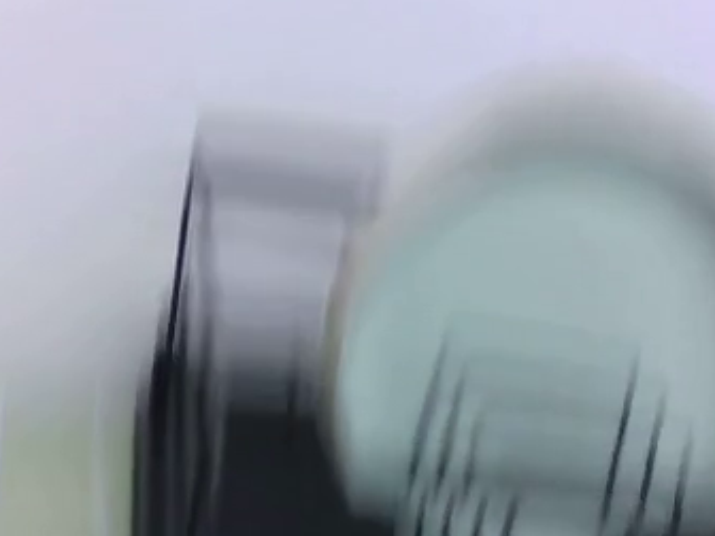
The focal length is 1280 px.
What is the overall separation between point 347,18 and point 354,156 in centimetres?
7.2

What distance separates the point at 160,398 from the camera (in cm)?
64.7

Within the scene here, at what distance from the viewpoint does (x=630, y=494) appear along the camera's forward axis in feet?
1.914

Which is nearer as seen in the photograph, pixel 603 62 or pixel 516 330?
pixel 516 330

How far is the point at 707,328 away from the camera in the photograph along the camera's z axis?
0.578 m

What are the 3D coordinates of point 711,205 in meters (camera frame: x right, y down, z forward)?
(0.147, -0.026, 0.564)

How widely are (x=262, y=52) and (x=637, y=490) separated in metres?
0.278

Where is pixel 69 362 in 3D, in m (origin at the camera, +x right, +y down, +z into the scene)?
(-0.160, 0.052, 0.700)

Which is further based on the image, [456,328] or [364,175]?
[364,175]

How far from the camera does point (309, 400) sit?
692mm

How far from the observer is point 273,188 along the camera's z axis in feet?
2.243

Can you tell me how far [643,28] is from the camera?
0.685 metres

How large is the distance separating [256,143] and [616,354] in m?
0.218

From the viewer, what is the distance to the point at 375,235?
0.535 meters

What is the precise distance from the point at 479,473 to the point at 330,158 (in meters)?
0.199

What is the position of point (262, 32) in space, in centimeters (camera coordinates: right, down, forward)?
(-4.8, -11.7, 65.0)

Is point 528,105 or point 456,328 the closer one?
point 456,328

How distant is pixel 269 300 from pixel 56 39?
0.182 meters

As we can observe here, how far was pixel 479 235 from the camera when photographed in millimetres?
546

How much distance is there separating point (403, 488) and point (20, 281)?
9.84 inches

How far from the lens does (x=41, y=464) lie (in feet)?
2.014
